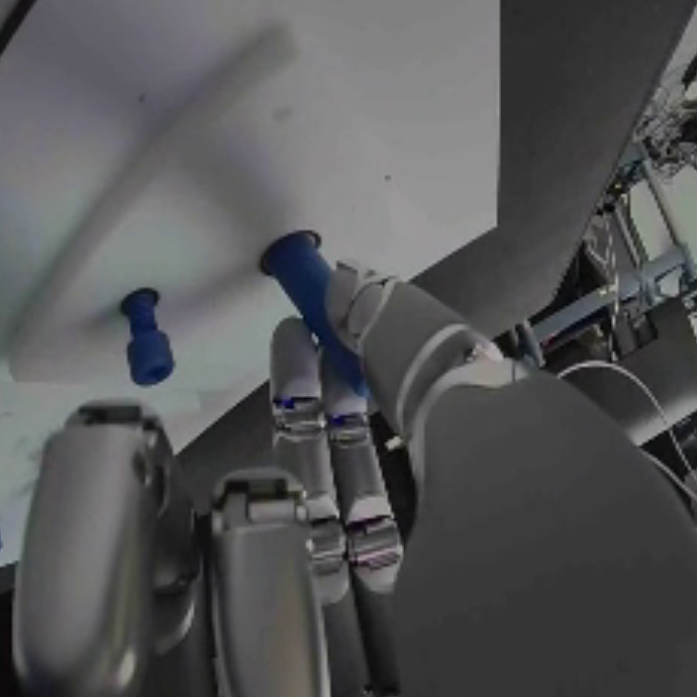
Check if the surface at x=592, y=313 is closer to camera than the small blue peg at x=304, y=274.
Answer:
No
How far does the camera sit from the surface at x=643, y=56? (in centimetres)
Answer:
The camera is 13.0 cm from the surface at x=643, y=56.
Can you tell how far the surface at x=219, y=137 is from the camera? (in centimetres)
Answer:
Maybe 9.0 cm.
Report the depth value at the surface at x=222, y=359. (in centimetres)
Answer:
19.1 cm from the camera.
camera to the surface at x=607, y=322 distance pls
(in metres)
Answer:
It's 1.316 m away.
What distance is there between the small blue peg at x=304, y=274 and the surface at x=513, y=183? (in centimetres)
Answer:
Best guess: 12.1 cm.
